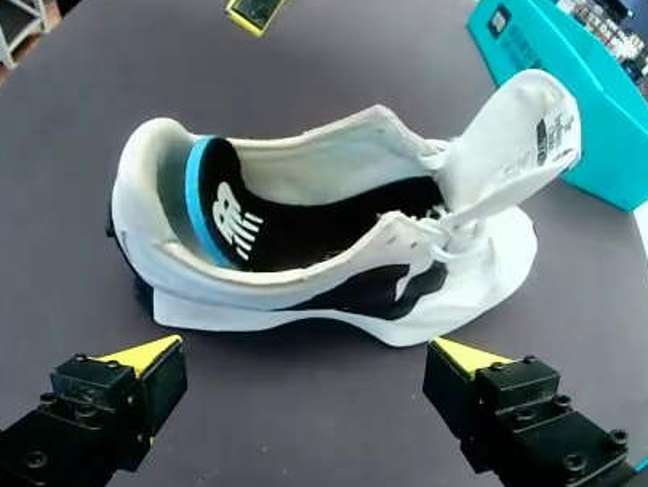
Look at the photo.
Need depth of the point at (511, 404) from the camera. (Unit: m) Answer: 0.065 m or so.
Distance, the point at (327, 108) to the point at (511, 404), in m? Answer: They're about 0.293 m apart.
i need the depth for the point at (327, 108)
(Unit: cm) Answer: Somewhere near 30.2 cm.
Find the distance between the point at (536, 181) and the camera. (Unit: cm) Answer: Close to 10.5 cm.
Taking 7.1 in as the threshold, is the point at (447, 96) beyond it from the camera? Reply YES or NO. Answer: YES
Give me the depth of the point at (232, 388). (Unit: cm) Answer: It's about 18.7 cm away.
